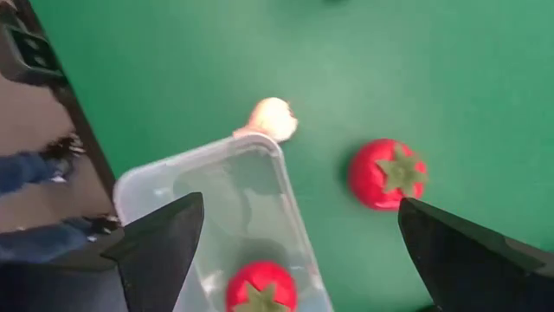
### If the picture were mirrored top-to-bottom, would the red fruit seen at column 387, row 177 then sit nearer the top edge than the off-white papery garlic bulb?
yes

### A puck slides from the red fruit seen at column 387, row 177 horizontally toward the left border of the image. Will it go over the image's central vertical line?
yes

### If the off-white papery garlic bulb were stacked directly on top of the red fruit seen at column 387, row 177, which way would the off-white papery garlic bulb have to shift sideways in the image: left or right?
right

